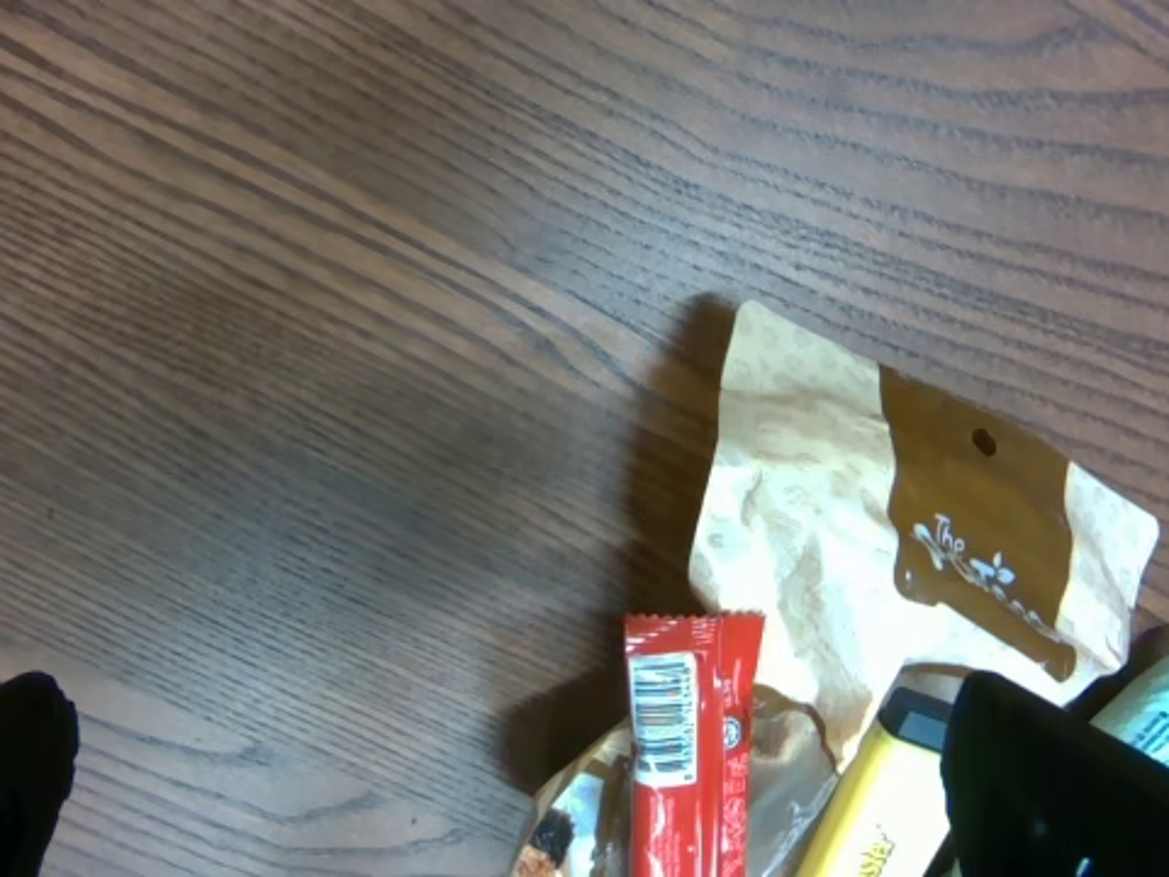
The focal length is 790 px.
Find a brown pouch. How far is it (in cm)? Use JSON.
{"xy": [919, 539], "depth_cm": 18.5}
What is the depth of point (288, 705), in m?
0.238
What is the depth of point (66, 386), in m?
0.215
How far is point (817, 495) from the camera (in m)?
0.181
